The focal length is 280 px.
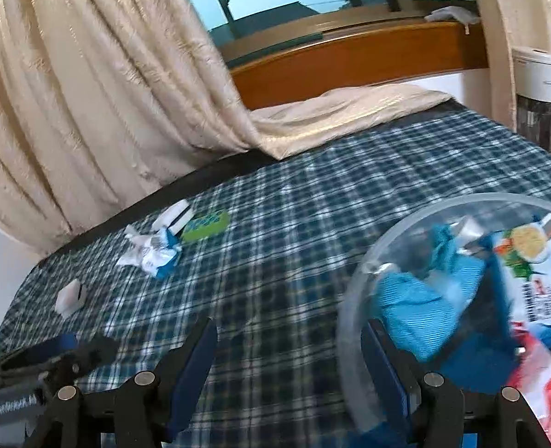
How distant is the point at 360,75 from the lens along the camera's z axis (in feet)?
1.544

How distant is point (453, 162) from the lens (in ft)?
0.952

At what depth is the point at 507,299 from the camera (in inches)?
4.56

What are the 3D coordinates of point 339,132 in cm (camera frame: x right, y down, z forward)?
(10.5, -15.4, 45.0)

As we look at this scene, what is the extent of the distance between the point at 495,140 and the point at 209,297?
16.41 inches

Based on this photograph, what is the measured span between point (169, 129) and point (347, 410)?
0.454m

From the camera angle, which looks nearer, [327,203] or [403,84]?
[327,203]

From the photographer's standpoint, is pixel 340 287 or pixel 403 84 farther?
pixel 403 84

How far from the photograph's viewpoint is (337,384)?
0.507 feet

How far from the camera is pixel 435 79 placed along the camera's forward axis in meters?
0.476

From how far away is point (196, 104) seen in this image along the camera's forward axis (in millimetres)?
387

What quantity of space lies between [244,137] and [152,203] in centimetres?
24.3

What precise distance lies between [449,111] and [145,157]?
569 mm

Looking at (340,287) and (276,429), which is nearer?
(276,429)

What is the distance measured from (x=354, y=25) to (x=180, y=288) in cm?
59.3

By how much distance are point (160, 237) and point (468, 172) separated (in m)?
0.357

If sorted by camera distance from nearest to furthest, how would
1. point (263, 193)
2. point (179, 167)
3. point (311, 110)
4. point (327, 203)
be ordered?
point (327, 203) < point (263, 193) < point (311, 110) < point (179, 167)

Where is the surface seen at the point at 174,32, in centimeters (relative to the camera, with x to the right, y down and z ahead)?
(-14.9, -28.1, 32.5)

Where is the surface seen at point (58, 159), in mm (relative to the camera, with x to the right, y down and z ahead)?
(-472, -152, 473)

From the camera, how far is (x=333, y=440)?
0.126 metres

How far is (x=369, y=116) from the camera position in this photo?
1.467 feet

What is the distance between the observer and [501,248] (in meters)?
0.137

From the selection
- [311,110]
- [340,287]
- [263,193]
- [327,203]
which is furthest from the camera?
[311,110]
